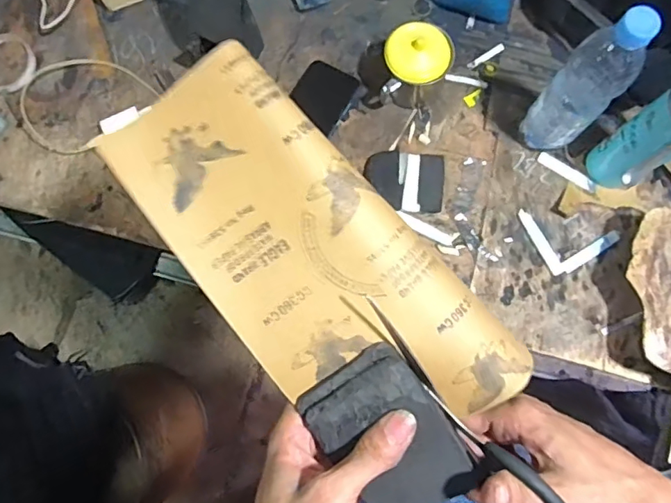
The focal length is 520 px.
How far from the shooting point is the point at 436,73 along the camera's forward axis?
657 millimetres

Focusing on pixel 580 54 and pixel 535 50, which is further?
pixel 535 50

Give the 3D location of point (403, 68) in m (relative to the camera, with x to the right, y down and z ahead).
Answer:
(0.085, -0.227, 0.642)

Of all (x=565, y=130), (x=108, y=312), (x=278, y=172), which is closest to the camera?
(x=278, y=172)

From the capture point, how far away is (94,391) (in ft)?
3.15

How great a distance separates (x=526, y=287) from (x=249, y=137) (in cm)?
48.4

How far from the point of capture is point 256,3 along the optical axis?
750 mm

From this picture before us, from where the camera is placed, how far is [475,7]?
0.74 meters

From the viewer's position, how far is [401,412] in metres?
0.30

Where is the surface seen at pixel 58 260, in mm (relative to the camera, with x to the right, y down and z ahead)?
(-829, 28, 1548)

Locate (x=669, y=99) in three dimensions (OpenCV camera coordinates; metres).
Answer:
(0.336, -0.153, 0.521)

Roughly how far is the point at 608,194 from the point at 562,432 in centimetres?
45.9

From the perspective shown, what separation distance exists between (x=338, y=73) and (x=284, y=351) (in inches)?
20.03

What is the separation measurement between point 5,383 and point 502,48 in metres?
0.90

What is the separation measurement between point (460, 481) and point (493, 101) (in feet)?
1.81

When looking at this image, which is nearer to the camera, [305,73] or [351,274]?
[351,274]

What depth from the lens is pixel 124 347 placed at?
4.967ft

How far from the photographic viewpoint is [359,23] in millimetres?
743

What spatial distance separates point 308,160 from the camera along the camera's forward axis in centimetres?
31.0

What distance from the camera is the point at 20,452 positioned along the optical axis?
31.90 inches

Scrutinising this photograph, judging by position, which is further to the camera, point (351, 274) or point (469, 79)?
point (469, 79)

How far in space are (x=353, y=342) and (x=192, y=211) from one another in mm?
126

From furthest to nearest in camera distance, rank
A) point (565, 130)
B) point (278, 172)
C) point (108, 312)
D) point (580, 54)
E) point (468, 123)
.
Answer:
1. point (108, 312)
2. point (468, 123)
3. point (565, 130)
4. point (580, 54)
5. point (278, 172)
